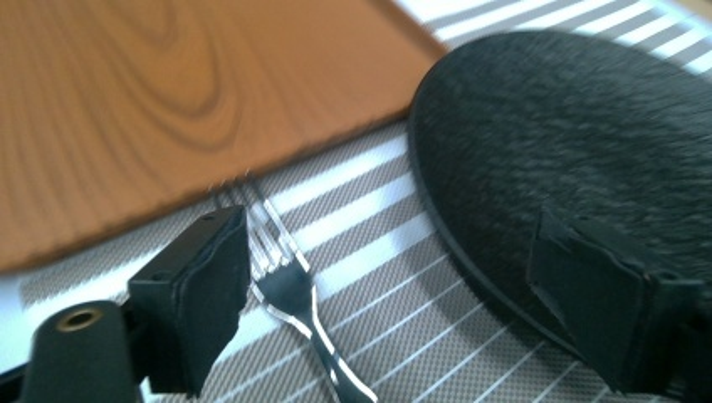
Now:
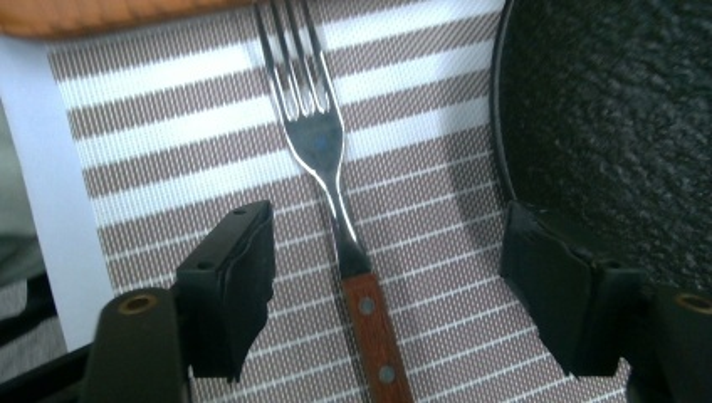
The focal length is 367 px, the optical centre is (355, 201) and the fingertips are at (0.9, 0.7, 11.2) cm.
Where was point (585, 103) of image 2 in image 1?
[503, 191]
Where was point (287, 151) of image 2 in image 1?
[261, 309]
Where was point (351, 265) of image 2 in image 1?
out of view
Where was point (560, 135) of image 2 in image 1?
[497, 219]
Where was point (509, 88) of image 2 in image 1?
[437, 193]
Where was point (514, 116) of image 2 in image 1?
[451, 214]
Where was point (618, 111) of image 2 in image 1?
[533, 190]
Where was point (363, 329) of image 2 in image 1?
out of view
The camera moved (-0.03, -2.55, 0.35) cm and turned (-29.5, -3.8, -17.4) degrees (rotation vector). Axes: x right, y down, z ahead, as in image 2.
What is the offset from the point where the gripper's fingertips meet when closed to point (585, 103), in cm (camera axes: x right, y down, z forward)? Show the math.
Same point in image 1: (503, 191)
Lens distortion: small
Without the rotation = (503, 191) rotated by (29.5, 3.8, 17.4) degrees = (581, 41)
Parallax in y = 41 - 103 = -62 px
Pixels from centre = 41 - 201 = -160 px
Depth = (focal length * move down - pixels from centre * move ahead) / parallax = (367 * (-2.55) - (-160) * 0.35) / (-62) = (-935.85 - (-56)) / (-62) = -879.85 / (-62) = 14.2 cm
Right of the camera = (x - centre x) * depth / focal length = (585 - 355) * 14.2 / 367 = 8.9 cm
Down from the camera = (y - centre y) * depth / focal length = (103 - 201) * 14.2 / 367 = -3.8 cm
Offset = (right, down, depth) - fingertips = (8.9, -3.8, 14.2) - (0.9, 0.7, 11.2) = (8.0, -4.5, 3.0) cm
Between the fingers? no
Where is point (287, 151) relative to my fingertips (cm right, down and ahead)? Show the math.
Same point in image 1: (261, 309)
Lens distortion: small
Without the rotation = (261, 309) rotated by (29.5, 3.8, 17.4) degrees = (288, 89)
Parallax in y = 89 - 151 = -62 px
Pixels from centre = 89 - 201 = -112 px
Depth = (focal length * move down - pixels from centre * move ahead) / parallax = (367 * (-2.55) - (-112) * 0.35) / (-62) = (-935.85 - (-39.2)) / (-62) = -896.65 / (-62) = 14.5 cm
Right of the camera = (x - centre x) * depth / focal length = (287 - 355) * 14.5 / 367 = -2.7 cm
Down from the camera = (y - centre y) * depth / focal length = (151 - 201) * 14.5 / 367 = -2.0 cm
Offset = (right, down, depth) - fingertips = (-2.7, -2.0, 14.5) - (0.9, 0.7, 11.2) = (-3.6, -2.7, 3.3) cm
Between the fingers? no
